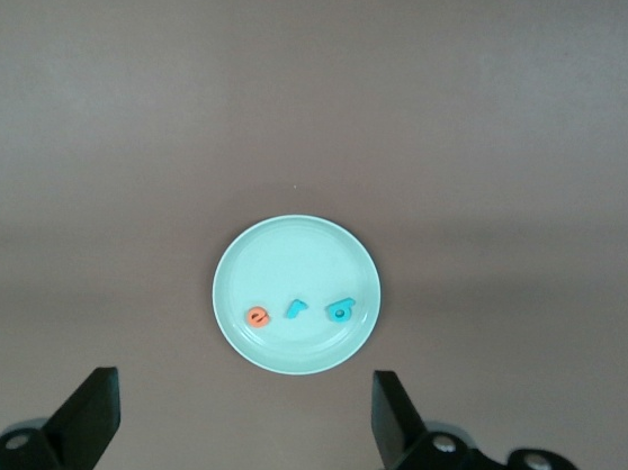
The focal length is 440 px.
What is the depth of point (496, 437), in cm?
56.2
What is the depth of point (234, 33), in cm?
48.4
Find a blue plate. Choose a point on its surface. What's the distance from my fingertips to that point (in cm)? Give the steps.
Where the fingertips would meet: at (249, 380), depth ≈ 16.4 cm
Blue plate: at (296, 287), depth ≈ 53.2 cm
Forward = object depth − fingertip depth = 53.2 − 16.4 = 36.8 cm
Right of the fingertips ≈ 3.3 cm
Down from the fingertips ≈ 2.0 cm
Total distance = √(forward² + right² + down²) = √(36.8² + 3.3² + 2.0²) = 37.0 cm
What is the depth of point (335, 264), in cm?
52.5
